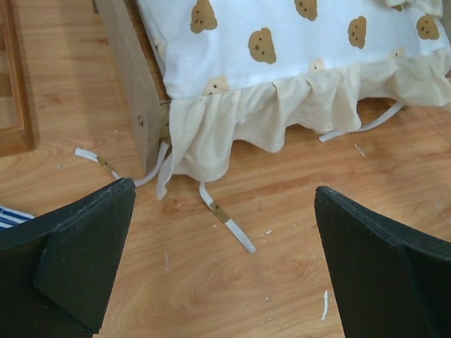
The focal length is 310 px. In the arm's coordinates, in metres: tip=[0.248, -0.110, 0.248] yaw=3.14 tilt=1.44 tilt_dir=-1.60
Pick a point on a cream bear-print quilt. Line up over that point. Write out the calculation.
Cream bear-print quilt: at (273, 44)
Where the gripper would land: (179, 277)
Error right in the image: about 0.071 m
Error up in the image: about 0.227 m
Image right, in the arm's axes = (cos(yaw), sin(yaw)) = (cos(3.14), sin(3.14)) = (-1.000, 0.002)
Image up, in the arm's axes = (-sin(yaw), cos(yaw)) = (-0.002, -1.000)
Move = error right * image right + error up * image up = 0.071 * (-1.000, 0.002) + 0.227 * (-0.002, -1.000) = (-0.071, -0.227) m
Target = tip + move = (0.248, -0.110) + (-0.071, -0.227) = (0.177, -0.337) m
Distance to move = sqrt((-0.071)^2 + (-0.227)^2) = 0.238 m
Lined up before moving (within 0.02 m)? 0.238 >= 0.02, so no
